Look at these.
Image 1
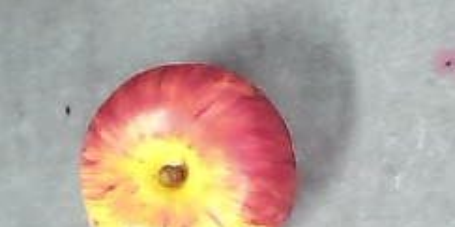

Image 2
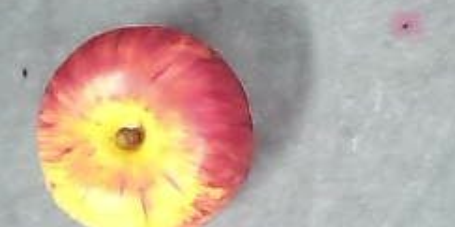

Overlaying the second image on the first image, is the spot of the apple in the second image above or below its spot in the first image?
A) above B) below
A
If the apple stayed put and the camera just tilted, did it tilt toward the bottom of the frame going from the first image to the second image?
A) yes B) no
A
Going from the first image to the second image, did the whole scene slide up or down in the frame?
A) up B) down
A
